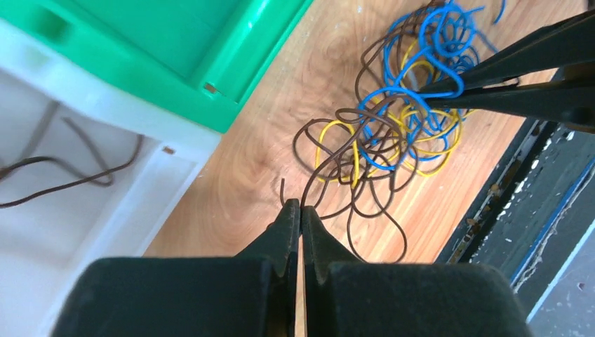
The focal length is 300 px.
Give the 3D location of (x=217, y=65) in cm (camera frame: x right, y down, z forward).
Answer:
(-3.4, -4.1, 11.8)

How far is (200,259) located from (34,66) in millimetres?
77

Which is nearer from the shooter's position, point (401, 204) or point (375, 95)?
point (375, 95)

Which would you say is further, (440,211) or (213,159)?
(440,211)

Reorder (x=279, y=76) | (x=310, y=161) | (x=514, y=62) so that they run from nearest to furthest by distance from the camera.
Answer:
1. (x=514, y=62)
2. (x=279, y=76)
3. (x=310, y=161)

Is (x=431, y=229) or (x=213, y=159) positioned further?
(x=431, y=229)

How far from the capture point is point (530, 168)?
26.0 centimetres

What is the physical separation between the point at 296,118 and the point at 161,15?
8.5cm

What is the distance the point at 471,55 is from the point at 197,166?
192 mm

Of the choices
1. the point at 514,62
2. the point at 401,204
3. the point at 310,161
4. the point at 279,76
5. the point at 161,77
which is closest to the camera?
the point at 161,77

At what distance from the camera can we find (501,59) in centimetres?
14.8

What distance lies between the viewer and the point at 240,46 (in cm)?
11.9

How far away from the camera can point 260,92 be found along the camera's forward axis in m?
0.171

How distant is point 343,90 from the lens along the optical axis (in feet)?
0.609

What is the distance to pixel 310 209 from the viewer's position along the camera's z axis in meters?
0.133

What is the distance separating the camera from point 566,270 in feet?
1.022

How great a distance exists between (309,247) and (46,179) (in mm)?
142

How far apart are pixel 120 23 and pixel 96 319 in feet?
0.494

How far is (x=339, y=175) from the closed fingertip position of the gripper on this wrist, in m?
0.056

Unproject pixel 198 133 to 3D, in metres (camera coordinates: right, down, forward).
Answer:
(-0.043, -0.016, 0.124)

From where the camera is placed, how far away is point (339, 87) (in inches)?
7.25

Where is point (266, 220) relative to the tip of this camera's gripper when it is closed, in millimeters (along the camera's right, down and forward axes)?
(-22, 13, 45)

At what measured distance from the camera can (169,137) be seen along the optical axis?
112mm

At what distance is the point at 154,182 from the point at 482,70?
0.166 meters

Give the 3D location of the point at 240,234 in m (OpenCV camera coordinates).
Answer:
(-0.039, 0.040, 0.191)

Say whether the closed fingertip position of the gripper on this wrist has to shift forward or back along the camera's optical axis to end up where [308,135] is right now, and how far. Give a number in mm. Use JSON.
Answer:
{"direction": "forward", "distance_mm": 37}

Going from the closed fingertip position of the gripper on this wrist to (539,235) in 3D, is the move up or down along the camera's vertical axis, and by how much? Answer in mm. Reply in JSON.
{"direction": "down", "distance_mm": 42}
